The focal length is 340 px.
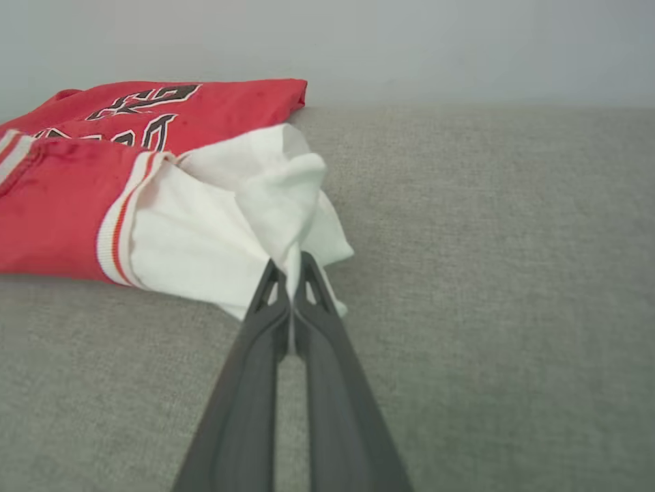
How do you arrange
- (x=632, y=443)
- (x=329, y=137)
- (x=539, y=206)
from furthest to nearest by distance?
(x=329, y=137)
(x=539, y=206)
(x=632, y=443)

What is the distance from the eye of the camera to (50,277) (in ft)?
0.539

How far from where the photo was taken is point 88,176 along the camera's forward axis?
0.446 feet

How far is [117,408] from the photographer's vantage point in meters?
0.125

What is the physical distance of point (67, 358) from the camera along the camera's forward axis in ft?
0.452

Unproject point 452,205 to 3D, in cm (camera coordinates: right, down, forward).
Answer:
(6.5, -2.1, 18.1)

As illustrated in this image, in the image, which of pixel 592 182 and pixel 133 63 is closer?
pixel 592 182

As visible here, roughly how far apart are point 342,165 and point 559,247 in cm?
11.8

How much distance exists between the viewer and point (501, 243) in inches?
6.51

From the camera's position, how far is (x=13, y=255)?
0.138 metres

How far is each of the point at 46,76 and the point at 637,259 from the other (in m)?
0.691

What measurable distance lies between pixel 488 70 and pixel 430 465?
1.342 ft

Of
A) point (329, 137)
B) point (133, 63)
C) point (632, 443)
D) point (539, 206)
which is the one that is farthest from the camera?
point (133, 63)

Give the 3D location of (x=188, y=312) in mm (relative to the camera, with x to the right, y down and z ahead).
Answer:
(-65, 31, 149)

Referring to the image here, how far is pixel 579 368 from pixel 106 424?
0.606ft

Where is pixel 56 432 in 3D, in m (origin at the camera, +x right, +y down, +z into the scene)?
(-0.110, 0.077, 0.120)

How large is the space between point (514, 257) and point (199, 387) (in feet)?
0.491

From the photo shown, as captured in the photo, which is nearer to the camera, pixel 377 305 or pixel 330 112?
pixel 377 305

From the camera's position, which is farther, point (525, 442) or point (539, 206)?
point (539, 206)

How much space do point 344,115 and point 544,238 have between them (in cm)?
15.0

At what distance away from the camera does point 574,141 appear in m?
0.212

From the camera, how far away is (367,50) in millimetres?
383

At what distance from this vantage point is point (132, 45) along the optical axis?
40.0 cm
